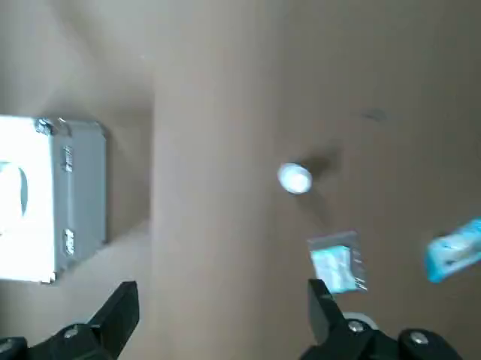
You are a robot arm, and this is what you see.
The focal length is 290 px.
In terms of distance to the camera, which is greater: the blue packet near (455, 250) or the white bottle near (294, 178)? The blue packet.
Before the grasp: does the sachet near (339, 266) fit within a 19 centimetres grip aperture? Yes or no? Yes.
